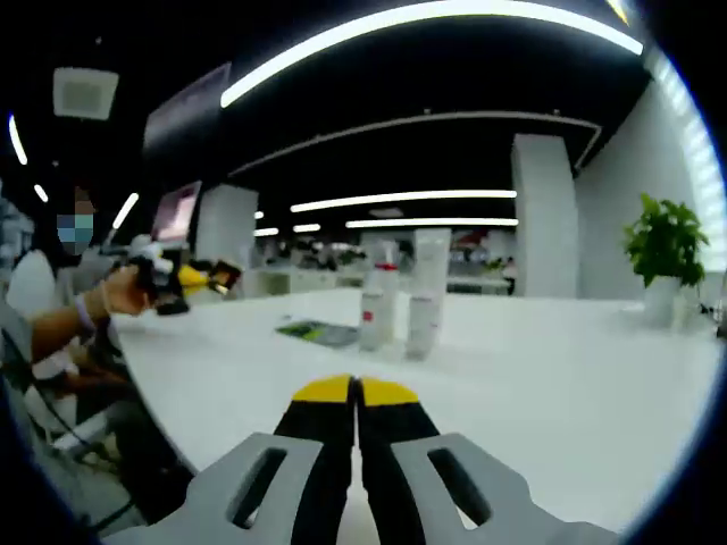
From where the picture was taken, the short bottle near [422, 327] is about 12.4 in away.
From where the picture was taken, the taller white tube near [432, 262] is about 14.6 in away.
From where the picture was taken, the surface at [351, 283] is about 124.9 in away.
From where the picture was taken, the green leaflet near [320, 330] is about 17.2 in away.
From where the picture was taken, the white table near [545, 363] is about 9.5 in away.
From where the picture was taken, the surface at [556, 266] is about 79.2 in away.
